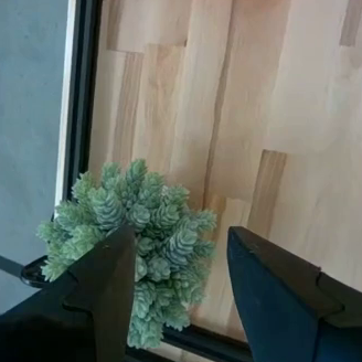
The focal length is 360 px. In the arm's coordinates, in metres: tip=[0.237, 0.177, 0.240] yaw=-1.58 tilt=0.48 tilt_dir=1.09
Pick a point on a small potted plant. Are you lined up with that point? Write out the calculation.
Small potted plant: at (163, 236)
Spot straight below the gripper: (273, 166)
Offset right in the picture ≈ -0.070 m
Offset up in the picture ≈ -0.050 m
Picture right, in the arm's axes = (cos(yaw), sin(yaw)) = (cos(-1.58), sin(-1.58)) = (-0.009, -1.000)
Picture up, in the arm's axes = (-sin(yaw), cos(yaw)) = (1.000, -0.009)
Move = offset right * picture right + offset up * picture up = -0.070 * (-0.009, -1.000) + (-0.050) * (1.000, -0.009) = (-0.049, 0.070) m
Target = tip + move = (0.237, 0.177) + (-0.049, 0.070) = (0.188, 0.247) m
Distance to move = sqrt((-0.049)^2 + 0.070^2) = 0.085 m
Lined up (within 0.02 m)? 0.085 >= 0.02, so no
